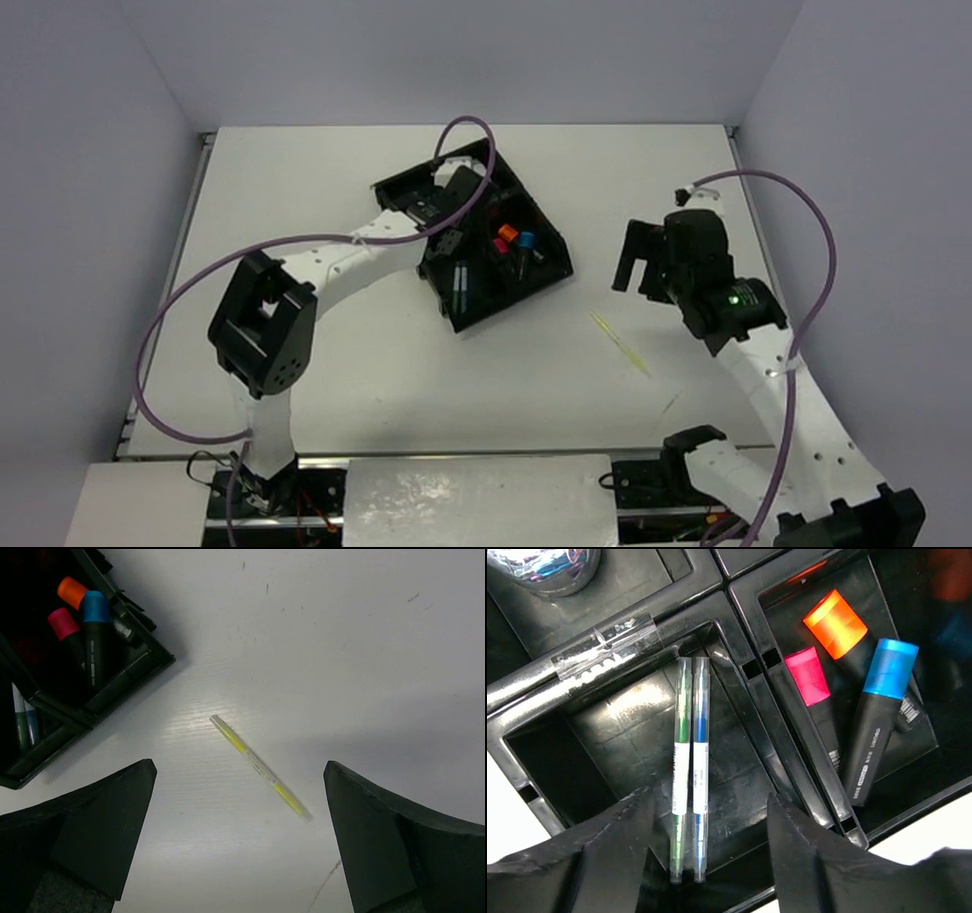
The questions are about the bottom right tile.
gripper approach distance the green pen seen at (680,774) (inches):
2.0
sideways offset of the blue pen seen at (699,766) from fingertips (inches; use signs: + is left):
0.3
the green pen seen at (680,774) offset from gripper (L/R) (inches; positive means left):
0.9
